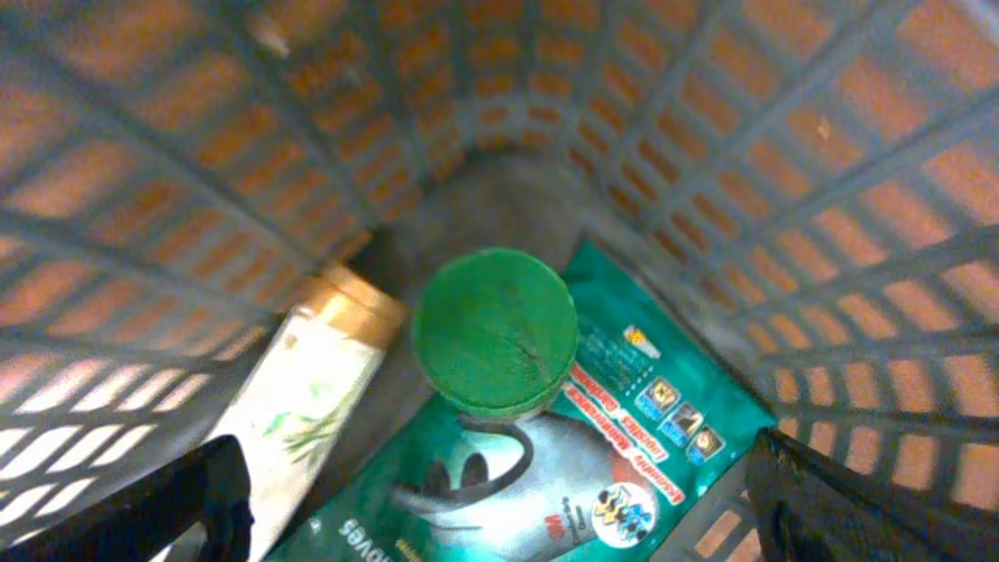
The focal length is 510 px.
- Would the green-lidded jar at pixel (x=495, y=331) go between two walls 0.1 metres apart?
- yes
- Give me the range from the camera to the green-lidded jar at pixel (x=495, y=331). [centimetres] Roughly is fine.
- 20 centimetres from the camera.
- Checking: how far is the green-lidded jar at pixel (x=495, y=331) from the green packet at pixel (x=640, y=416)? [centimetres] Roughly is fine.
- Roughly 11 centimetres.
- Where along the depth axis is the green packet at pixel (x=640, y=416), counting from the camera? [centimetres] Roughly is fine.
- Depth: 26 centimetres.
